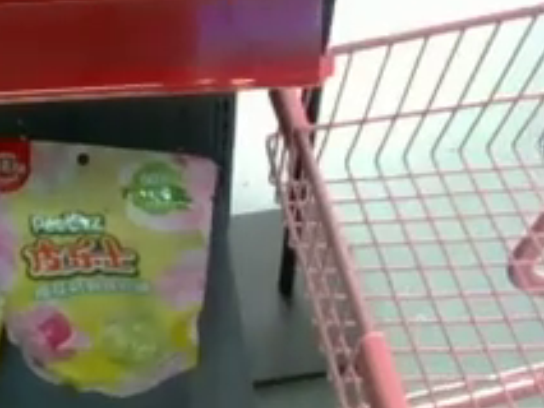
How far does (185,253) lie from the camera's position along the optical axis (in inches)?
21.06

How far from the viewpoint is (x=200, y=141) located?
1.792 ft

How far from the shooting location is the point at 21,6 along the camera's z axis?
10.52 inches

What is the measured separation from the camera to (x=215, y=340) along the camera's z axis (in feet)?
2.172

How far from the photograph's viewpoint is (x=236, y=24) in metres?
0.285

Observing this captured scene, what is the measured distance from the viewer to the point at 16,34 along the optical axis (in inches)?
10.65

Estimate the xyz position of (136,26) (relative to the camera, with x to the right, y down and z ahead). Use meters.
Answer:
(-0.047, -0.060, 0.278)

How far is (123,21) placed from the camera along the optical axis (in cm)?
27.6

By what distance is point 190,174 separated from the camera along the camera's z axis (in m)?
0.519

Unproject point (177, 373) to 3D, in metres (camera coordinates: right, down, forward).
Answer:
(-0.074, 0.129, 0.638)

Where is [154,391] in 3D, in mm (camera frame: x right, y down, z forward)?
(-90, 141, 629)

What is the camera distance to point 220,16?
0.283 meters
